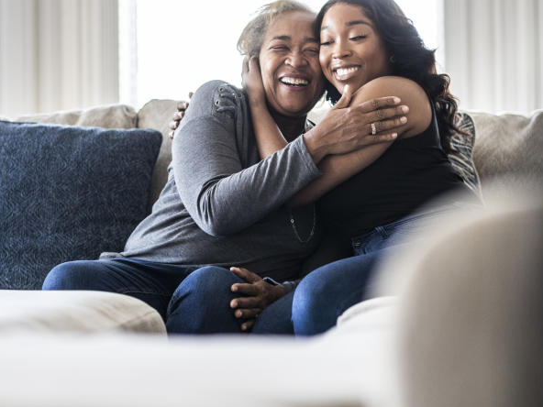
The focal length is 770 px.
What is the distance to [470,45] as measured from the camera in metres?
3.34

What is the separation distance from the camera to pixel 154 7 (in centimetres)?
345

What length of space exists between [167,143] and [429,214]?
848 millimetres

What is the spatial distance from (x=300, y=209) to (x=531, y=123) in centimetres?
73

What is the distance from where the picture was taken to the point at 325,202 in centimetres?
161

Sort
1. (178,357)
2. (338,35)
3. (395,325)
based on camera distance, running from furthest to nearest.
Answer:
(338,35) → (178,357) → (395,325)

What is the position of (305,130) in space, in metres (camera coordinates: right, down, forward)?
(0.08, -0.18, 1.90)

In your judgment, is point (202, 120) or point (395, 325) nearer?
point (395, 325)

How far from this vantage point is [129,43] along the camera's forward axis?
3.43 m

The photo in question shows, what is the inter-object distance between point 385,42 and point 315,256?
1.61 feet

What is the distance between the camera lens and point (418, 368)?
0.45 meters

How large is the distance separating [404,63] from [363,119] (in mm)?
245

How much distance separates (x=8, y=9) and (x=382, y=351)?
10.6 ft

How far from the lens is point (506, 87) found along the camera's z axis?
10.9 feet

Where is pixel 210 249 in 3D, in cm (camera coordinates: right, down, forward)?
(-13, 10, 165)

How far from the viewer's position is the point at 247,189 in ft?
4.93

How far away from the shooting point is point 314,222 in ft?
5.47

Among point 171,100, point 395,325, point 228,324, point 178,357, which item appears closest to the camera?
point 395,325

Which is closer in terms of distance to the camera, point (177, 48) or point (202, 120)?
point (202, 120)

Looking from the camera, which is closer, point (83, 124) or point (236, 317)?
point (236, 317)

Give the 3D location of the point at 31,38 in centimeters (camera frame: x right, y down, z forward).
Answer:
(-105, -72, 335)

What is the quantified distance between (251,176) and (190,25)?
6.92 ft

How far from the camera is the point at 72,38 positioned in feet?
11.0
